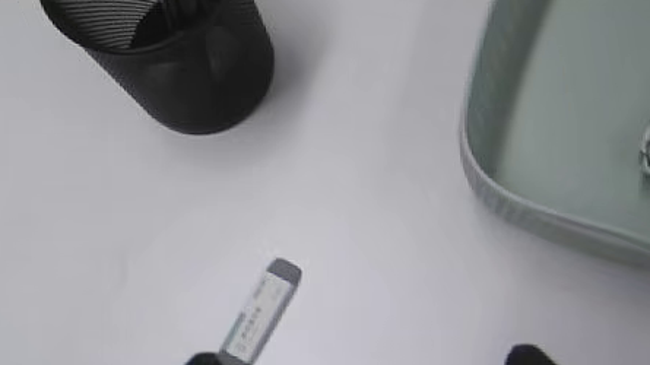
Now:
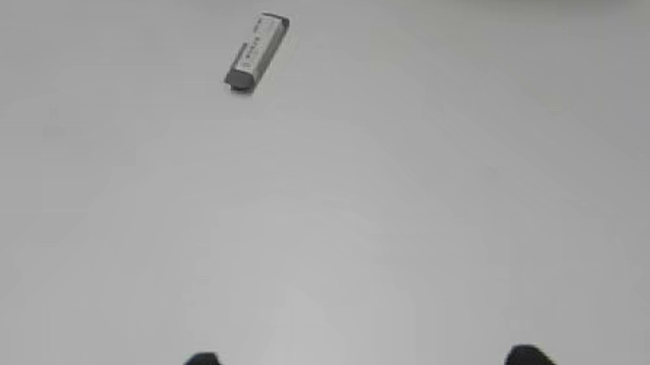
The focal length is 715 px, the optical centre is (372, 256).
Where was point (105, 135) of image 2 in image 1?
out of view
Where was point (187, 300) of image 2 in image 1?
out of view
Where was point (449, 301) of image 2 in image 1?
out of view
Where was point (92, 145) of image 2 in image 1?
out of view
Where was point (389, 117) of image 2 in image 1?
out of view
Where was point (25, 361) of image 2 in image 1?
out of view
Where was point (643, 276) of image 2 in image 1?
out of view
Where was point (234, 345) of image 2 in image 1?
out of view
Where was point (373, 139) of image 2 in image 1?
out of view
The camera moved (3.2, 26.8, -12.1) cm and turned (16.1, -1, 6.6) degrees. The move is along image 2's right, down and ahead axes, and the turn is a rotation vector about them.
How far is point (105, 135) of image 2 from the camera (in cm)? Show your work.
In image 1: out of view, so can't triangulate
Depth ≈ 44.7 cm
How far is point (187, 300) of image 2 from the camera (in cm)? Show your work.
In image 1: out of view, so can't triangulate
Depth ≈ 39.5 cm
